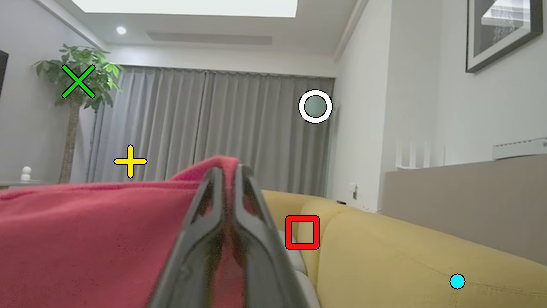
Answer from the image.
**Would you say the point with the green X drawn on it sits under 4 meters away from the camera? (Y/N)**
Y

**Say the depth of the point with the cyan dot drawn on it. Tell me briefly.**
0.53 meters, roughly.

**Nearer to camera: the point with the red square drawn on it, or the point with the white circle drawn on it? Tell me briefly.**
The point with the red square drawn on it is nearer the lens.

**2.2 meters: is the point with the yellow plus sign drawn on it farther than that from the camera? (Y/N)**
Y

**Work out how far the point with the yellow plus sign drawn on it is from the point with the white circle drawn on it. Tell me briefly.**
Roughly 2.37 meters.

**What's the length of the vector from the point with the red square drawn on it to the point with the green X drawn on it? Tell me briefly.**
Approximately 2.68 meters.

